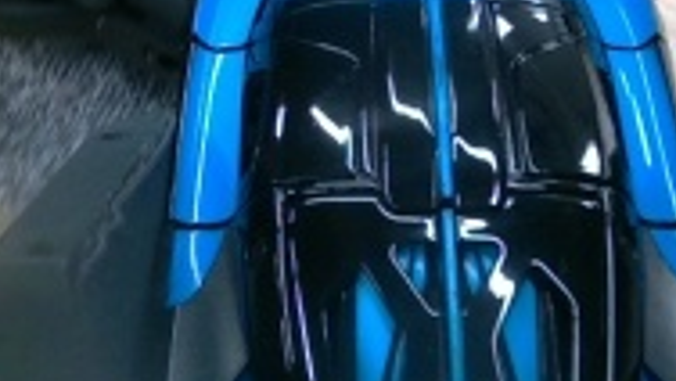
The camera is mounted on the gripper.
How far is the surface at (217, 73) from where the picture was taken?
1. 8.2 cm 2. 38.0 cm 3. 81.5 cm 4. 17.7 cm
1
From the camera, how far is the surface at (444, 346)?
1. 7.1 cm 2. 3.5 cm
1
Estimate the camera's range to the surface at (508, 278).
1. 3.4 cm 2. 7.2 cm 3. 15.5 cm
2
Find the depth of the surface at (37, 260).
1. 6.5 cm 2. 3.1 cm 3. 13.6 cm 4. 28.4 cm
1
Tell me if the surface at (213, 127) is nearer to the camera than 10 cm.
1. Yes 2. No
1
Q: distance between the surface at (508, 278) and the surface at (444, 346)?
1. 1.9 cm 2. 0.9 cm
2
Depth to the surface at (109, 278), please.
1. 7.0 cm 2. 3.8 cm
1
